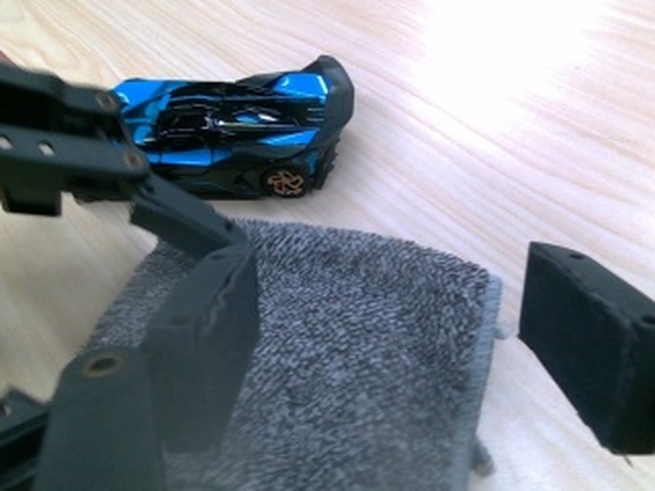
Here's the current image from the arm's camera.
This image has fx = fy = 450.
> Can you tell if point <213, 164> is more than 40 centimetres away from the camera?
no
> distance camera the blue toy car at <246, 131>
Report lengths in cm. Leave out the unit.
20.5
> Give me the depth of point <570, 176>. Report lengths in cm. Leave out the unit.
20.8
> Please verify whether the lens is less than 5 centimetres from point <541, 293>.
no
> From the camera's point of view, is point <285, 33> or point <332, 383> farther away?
point <285, 33>
